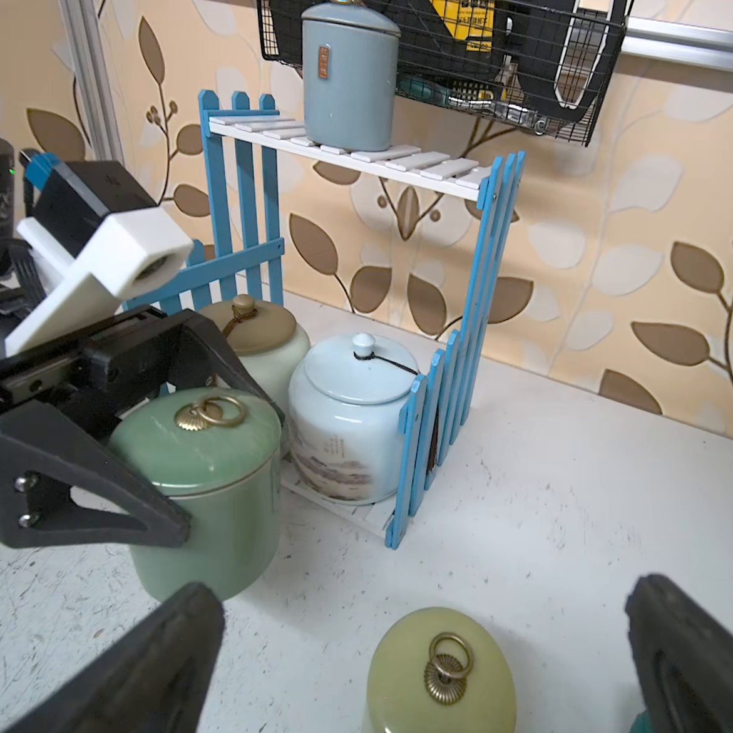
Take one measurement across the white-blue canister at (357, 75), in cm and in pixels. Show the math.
Actual size: about 7.5 cm
Edge pixels: (303, 75), (395, 75)
Size in pixels = 395 - 303 = 92 px
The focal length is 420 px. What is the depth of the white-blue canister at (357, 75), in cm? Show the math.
Depth = focal length * actual size / size in pixels = 420 * 7.5 / 92 = 34.2 cm
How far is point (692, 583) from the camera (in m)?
0.398
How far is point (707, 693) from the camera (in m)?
0.067
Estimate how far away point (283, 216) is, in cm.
71.4
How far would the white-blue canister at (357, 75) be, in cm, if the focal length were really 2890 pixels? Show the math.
Depth = focal length * actual size / size in pixels = 2890 * 7.5 / 92 = 235.6 cm
